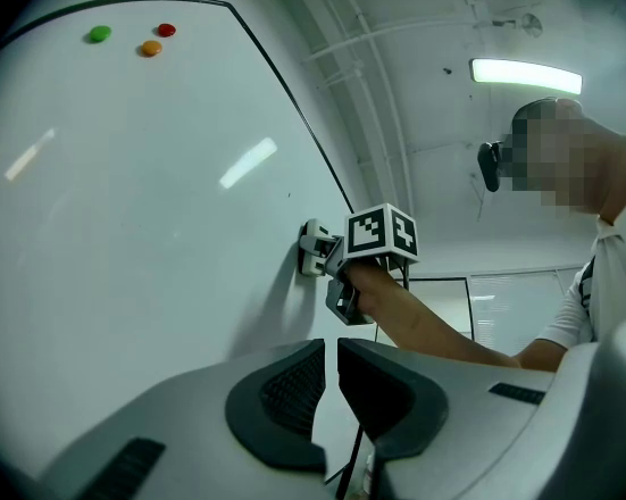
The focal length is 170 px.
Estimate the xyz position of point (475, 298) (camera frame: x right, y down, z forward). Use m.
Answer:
(1.814, 0.526, 1.403)

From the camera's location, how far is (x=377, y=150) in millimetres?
1747

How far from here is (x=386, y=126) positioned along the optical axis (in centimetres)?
165.9

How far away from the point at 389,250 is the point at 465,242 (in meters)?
2.62

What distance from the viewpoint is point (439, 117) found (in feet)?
4.49

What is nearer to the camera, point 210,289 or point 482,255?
point 210,289

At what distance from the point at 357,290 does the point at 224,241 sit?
0.613 ft

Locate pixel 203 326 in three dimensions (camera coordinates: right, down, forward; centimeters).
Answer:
(-12.8, 8.7, 17.2)

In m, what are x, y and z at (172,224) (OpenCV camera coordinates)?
(-0.153, -0.029, 0.160)

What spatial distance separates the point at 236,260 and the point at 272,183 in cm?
15.1

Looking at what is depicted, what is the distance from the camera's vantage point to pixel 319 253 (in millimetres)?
268

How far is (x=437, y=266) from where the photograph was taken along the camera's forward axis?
1896mm

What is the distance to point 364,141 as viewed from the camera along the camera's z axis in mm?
1874

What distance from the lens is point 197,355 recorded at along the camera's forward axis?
15.7 centimetres

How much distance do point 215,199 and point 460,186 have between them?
2924 millimetres

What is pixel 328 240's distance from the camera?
25.6cm

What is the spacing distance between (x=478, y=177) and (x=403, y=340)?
2.86 meters

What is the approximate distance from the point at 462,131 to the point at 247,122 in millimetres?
2436

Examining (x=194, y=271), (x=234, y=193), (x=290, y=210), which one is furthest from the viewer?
(x=290, y=210)

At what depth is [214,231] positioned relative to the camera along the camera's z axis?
201 mm

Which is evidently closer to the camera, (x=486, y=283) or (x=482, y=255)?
(x=486, y=283)

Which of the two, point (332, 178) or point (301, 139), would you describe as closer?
point (301, 139)

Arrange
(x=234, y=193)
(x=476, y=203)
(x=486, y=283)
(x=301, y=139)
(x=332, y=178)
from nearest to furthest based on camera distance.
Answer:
(x=234, y=193), (x=301, y=139), (x=332, y=178), (x=486, y=283), (x=476, y=203)
